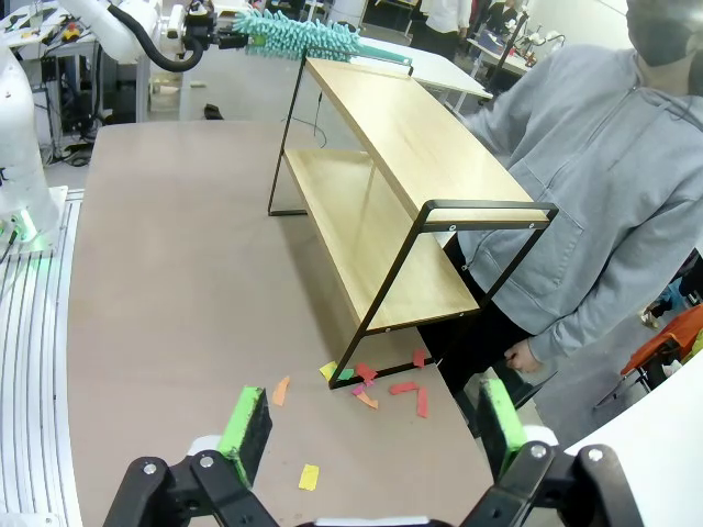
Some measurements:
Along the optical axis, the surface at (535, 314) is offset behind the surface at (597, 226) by 14 cm.
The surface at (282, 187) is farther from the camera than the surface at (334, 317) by 19 cm.
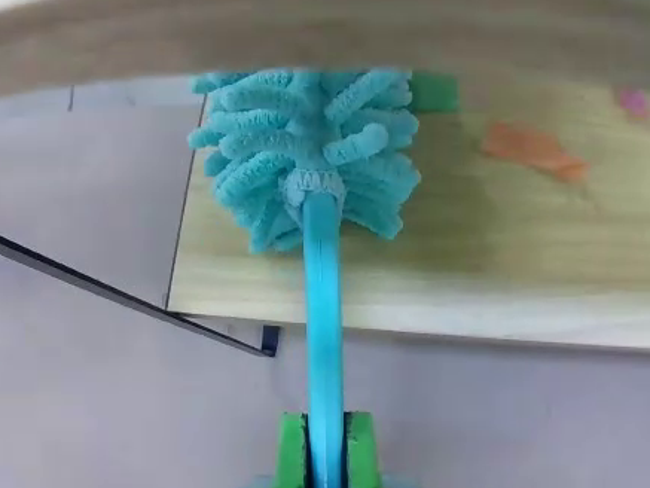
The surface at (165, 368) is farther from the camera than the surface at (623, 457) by 9 cm.
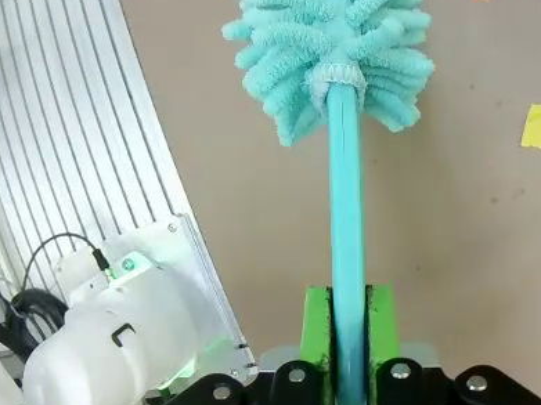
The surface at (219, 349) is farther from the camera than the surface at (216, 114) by 13 cm.
